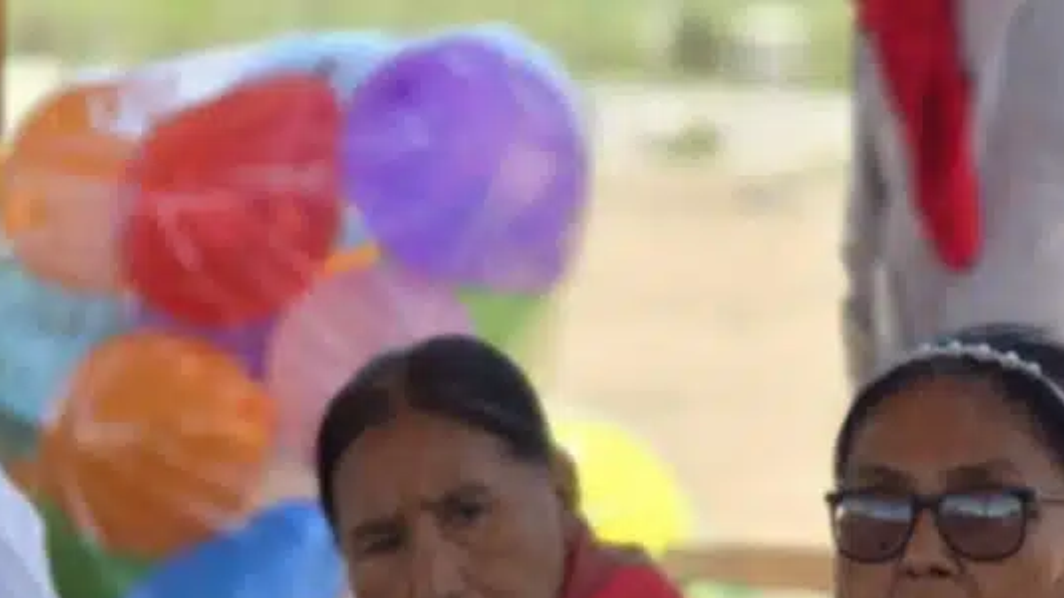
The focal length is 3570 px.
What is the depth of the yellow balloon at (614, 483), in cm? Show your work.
Edge pixels: (572, 414), (655, 554)
Real size ≈ 30.4 cm
Size in pixels = √((655 − 572)² + (554 − 414)²) = 163 px
Distance from the camera = focal length × real size ÷ size in pixels = 3570 × 30.4 ÷ 163 = 665.8 cm
